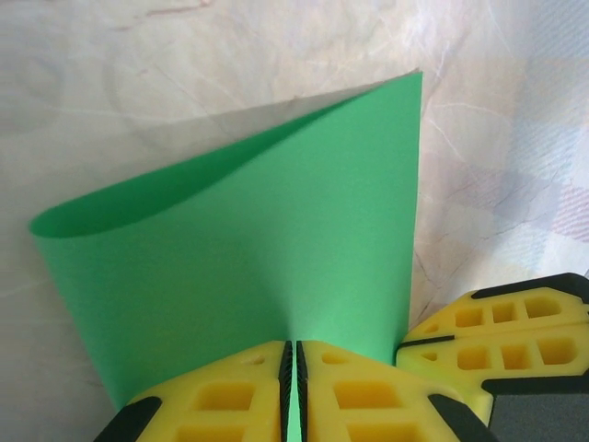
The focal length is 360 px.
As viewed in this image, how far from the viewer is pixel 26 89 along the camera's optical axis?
1.68 inches

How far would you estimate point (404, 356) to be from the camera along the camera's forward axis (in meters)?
0.13

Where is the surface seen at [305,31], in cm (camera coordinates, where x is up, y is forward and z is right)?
(3.5, 6.6, 0.3)

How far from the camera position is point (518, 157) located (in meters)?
0.16

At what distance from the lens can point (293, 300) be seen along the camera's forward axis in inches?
3.34

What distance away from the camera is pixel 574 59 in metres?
0.17

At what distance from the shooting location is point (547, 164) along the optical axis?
0.648 feet

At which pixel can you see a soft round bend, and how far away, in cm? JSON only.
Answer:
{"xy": [83, 216], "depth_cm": 5.1}

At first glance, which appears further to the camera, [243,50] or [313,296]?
[313,296]

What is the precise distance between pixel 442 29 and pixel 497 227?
116 mm

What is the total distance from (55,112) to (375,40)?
64 millimetres

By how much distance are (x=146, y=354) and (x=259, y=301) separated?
0.080 feet

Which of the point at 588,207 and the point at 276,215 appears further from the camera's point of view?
the point at 588,207

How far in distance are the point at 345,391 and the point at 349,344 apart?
4.2cm

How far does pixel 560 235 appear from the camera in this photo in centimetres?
28.6

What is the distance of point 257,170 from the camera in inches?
2.59

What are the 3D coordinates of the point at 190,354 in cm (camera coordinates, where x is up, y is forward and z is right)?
(-2.5, 6.9, -1.9)

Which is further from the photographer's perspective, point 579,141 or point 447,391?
point 579,141
